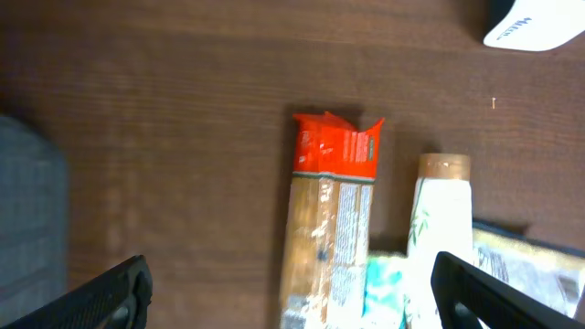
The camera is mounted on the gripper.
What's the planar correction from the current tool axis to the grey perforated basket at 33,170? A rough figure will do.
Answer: Left by 23 centimeters and down by 4 centimeters.
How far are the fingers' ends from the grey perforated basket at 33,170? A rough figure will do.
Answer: Roughly 28 centimeters.
